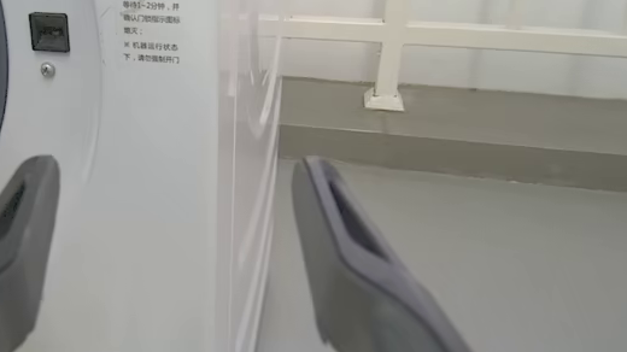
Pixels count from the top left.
Prompt: How far into the scene is pixel (160,345), counting from the camera? No need to be exact.
Response: 371 millimeters

Prompt: How far into the scene is the white railing at (591,41), counting from the camera? No need to be exact.
Response: 1125 millimeters

Prompt: How far into the scene is pixel (527,274), counting from the camera? No need to be exact.
Response: 931 millimeters

Prompt: How far into the scene is pixel (252,37), counting from the camera? No need to be exact.
Response: 376 millimeters

Prompt: How far into the scene is pixel (535,4), counting from the camera? No need to be exact.
Response: 1156 millimeters

Prompt: How far into the scene is pixel (115,241), counting from the camera? No need to be exact.
Response: 334 millimeters

